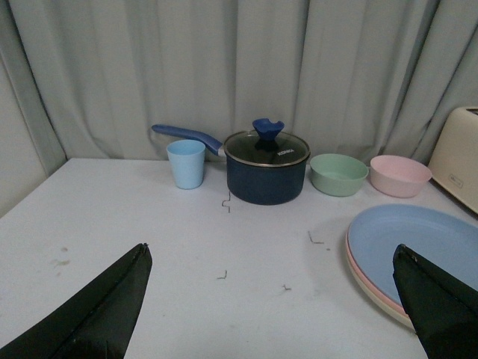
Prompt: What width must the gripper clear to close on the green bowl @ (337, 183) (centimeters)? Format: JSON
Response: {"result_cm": 10.9}

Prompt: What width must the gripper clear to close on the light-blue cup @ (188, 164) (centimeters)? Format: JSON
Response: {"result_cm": 6.5}

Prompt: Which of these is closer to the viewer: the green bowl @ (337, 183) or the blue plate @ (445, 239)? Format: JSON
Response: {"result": "blue plate"}

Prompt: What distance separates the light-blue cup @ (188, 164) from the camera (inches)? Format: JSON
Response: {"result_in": 23.0}

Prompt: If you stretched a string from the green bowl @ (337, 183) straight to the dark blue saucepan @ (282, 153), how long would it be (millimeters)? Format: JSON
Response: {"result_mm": 131}

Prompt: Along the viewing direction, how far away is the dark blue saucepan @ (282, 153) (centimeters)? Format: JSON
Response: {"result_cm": 55.3}

